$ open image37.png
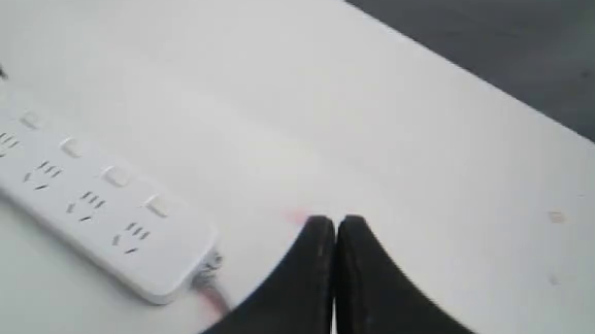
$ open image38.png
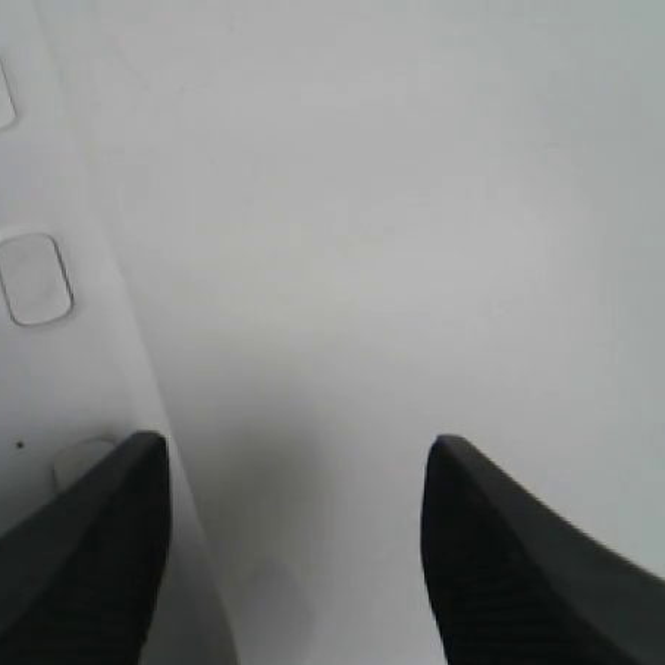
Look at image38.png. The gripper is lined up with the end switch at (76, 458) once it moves 4cm to the left and 1cm up.
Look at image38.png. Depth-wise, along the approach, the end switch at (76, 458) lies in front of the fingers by 1cm.
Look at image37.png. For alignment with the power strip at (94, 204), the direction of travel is left.
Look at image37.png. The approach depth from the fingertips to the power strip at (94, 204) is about 24cm.
